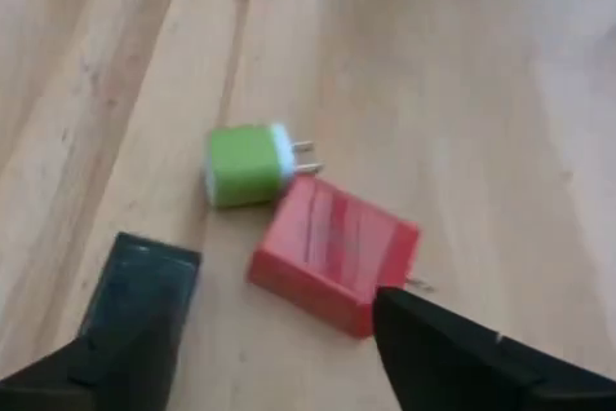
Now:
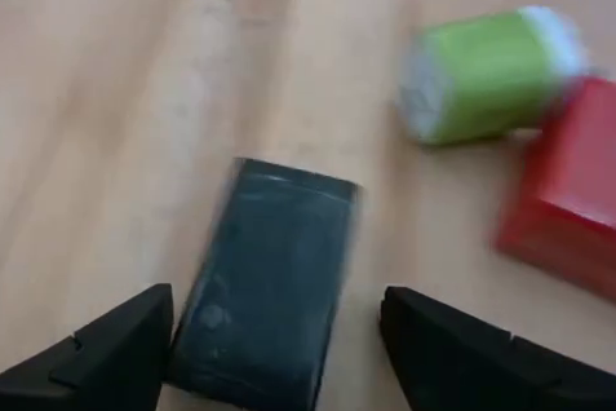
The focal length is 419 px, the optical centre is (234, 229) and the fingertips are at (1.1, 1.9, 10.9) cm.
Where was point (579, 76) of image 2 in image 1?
[293, 173]
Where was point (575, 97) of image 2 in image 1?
[292, 185]
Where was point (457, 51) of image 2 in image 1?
[222, 152]
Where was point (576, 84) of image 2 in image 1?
[293, 177]
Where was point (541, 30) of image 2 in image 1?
[277, 140]
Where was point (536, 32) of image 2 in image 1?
[274, 142]
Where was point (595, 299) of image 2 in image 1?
[305, 312]
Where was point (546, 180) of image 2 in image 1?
[265, 238]
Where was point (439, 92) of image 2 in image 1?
[216, 175]
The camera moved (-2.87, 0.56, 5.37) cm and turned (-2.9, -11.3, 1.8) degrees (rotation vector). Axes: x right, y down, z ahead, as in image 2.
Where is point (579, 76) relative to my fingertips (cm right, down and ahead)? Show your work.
Match in image 1: (293, 173)
Lens distortion: small
Corrected for the turn = (293, 173) rotated by (2.9, 11.3, -1.8) degrees = (379, 145)
Shift in x = 379 - 579 = -200 px
Pixels from centre = 379 - 234 = 145 px
Depth = (focal length * move right - pixels from centre * move ahead) / shift = (419 * (-2.87) - 145 * 5.37) / (-200) = (-1202.53 - 778.65) / (-200) = -1981.18 / (-200) = 9.9 cm
Right of the camera = (x - centre x) * depth / focal length = (579 - 234) * 9.9 / 419 = 8.2 cm
Down from the camera = (y - centre y) * depth / focal length = (76 - 229) * 9.9 / 419 = -3.6 cm
Offset = (right, down, depth) - fingertips = (8.2, -3.6, 9.9) - (1.1, 1.9, 10.9) = (7.1, -5.5, -1.0) cm
If I closed now, would that point be between the fingertips? no
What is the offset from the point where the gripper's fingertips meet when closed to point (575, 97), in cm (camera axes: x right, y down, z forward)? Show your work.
Match in image 1: (292, 185)
Lens distortion: small
Corrected for the turn = (292, 185) rotated by (2.9, 11.3, -1.8) degrees = (379, 157)
Shift in x = 379 - 575 = -196 px
Pixels from centre = 379 - 234 = 145 px
Depth = (focal length * move right - pixels from centre * move ahead) / shift = (419 * (-2.87) - 145 * 5.37) / (-196) = (-1202.53 - 778.65) / (-196) = -1981.18 / (-196) = 10.1 cm
Right of the camera = (x - centre x) * depth / focal length = (575 - 234) * 10.1 / 419 = 8.2 cm
Down from the camera = (y - centre y) * depth / focal length = (97 - 229) * 10.1 / 419 = -3.2 cm
Offset = (right, down, depth) - fingertips = (8.2, -3.2, 10.1) - (1.1, 1.9, 10.9) = (7.1, -5.1, -0.8) cm
If I closed now, would that point be between the fingertips? no
